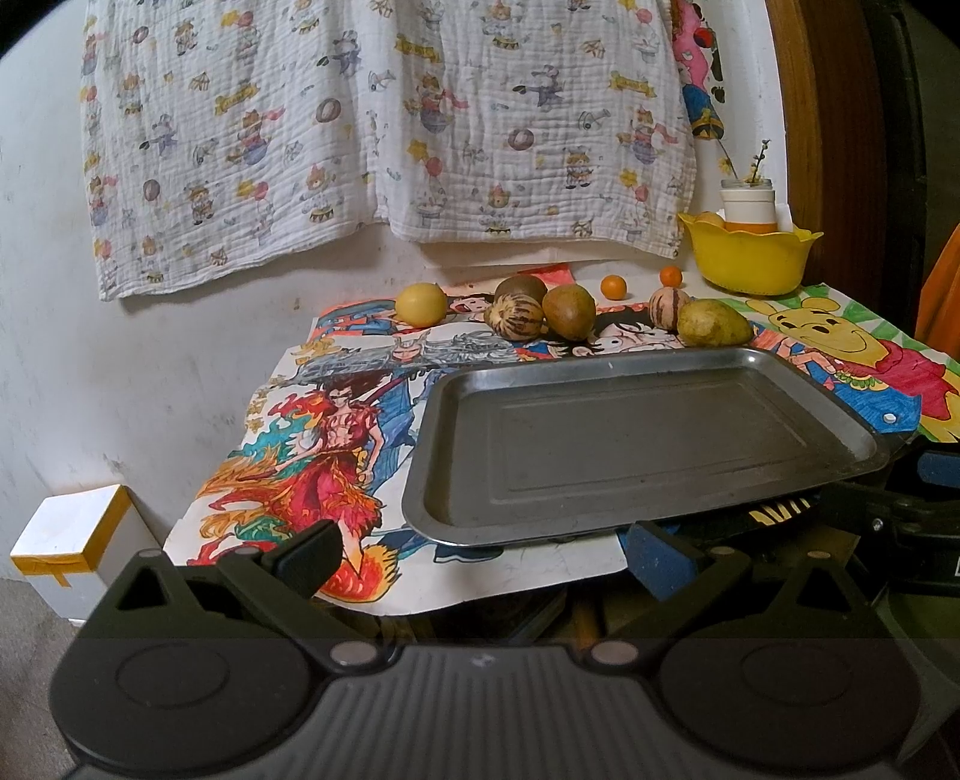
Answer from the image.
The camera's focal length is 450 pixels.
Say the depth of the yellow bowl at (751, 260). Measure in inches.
Roughly 19.4 in from the viewpoint.
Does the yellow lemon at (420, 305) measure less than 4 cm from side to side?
No
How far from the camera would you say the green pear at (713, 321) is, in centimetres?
36.7 cm from the camera.
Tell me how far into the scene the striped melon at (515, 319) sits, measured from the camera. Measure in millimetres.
It's about 436 mm away.
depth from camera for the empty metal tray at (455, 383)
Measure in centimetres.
It's 36.9 cm away.
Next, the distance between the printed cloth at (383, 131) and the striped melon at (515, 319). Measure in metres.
I get 0.314 m.
